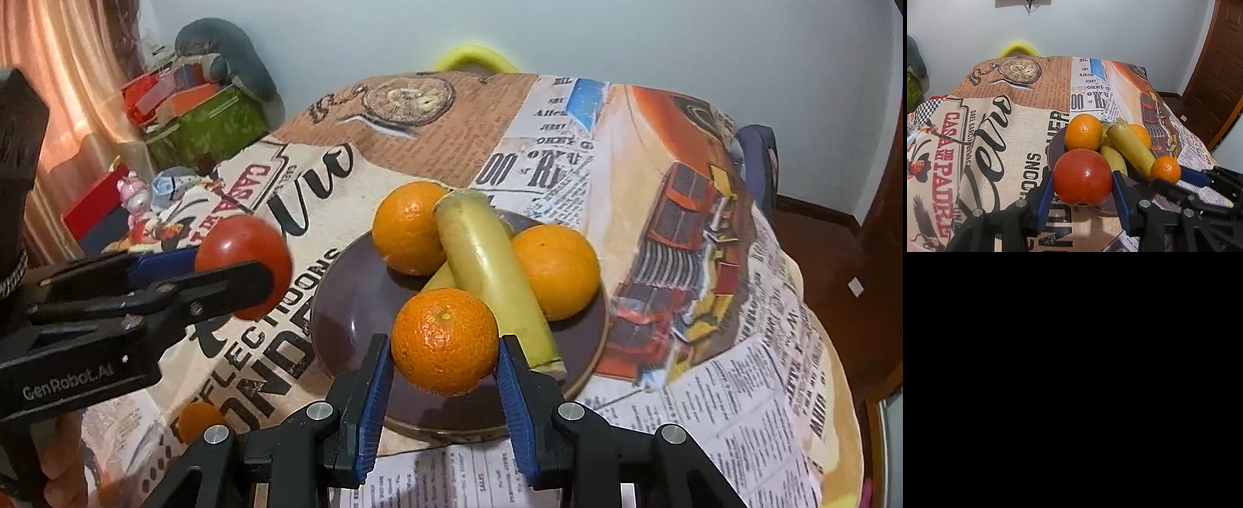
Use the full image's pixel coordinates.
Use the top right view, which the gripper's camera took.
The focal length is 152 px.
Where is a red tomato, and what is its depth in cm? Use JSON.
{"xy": [1082, 177], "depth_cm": 9.9}
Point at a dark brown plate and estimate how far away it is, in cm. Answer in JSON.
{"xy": [1057, 145], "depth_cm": 24.2}
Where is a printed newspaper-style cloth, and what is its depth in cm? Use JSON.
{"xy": [1004, 134], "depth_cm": 24.7}
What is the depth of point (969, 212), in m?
0.135
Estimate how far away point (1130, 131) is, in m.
0.207
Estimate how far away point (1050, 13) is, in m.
0.824
